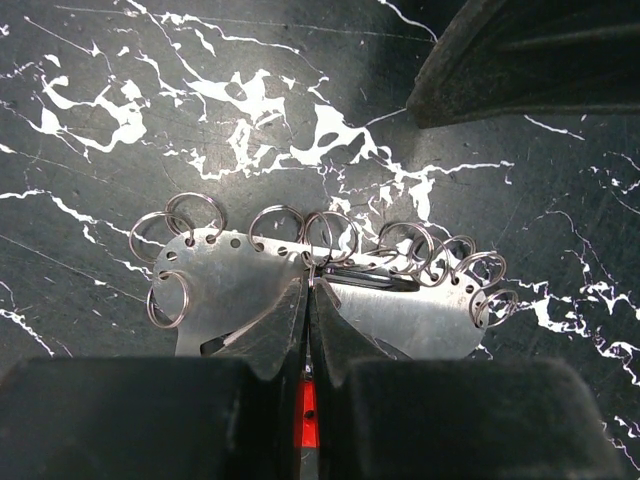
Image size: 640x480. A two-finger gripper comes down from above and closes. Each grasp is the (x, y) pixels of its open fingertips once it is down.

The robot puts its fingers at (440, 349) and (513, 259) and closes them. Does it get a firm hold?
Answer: Yes

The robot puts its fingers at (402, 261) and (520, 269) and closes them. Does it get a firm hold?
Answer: No

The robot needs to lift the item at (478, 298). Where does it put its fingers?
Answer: [[431, 365], [525, 250]]

